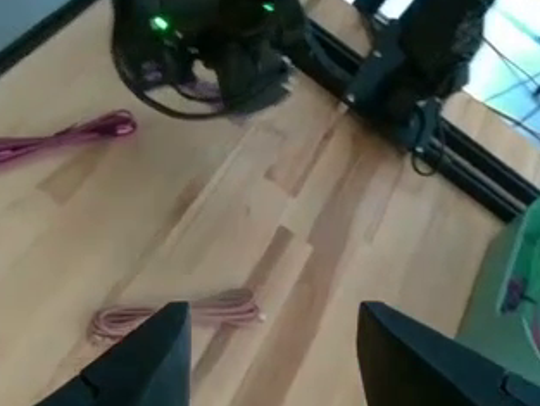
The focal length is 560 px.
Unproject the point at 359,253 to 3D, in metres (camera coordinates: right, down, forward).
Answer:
(0.100, 0.057, 0.637)

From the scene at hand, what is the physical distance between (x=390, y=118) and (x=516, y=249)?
8.76 inches

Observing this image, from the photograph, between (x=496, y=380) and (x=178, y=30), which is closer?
(x=496, y=380)

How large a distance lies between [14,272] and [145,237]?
4.88 inches

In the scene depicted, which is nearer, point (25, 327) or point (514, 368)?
point (25, 327)

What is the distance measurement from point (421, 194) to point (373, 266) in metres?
0.144

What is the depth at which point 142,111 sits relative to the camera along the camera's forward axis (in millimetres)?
602

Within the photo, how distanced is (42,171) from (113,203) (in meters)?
0.072

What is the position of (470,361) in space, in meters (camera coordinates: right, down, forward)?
(0.028, 0.022, 0.078)

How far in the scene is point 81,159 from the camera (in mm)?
543

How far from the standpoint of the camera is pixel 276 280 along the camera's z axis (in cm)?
57.2

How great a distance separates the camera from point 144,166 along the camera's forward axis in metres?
0.570

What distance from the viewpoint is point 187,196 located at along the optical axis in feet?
1.889

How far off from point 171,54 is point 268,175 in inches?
8.09

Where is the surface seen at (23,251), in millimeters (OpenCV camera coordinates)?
(-217, 42, 475)

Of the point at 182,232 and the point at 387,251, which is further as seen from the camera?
the point at 387,251

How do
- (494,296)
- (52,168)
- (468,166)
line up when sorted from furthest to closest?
(468,166)
(494,296)
(52,168)

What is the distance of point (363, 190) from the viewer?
0.684m

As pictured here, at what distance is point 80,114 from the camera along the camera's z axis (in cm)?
56.8

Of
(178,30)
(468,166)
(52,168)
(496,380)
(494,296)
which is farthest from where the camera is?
(468,166)

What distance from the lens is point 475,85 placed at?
2.455m

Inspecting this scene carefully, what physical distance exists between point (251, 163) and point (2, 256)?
11.12 inches

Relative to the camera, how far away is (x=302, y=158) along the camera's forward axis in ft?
2.197
